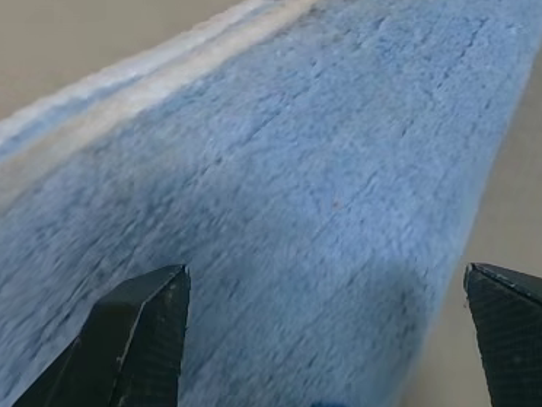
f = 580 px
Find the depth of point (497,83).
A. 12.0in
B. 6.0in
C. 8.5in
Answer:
B
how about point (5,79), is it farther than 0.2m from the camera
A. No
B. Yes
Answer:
A
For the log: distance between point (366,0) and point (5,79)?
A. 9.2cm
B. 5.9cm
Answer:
A
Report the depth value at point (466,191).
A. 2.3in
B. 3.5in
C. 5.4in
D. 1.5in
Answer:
C
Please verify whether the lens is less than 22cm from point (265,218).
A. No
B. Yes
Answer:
B
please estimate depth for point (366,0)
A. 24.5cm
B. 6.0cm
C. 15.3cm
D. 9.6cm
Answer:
C
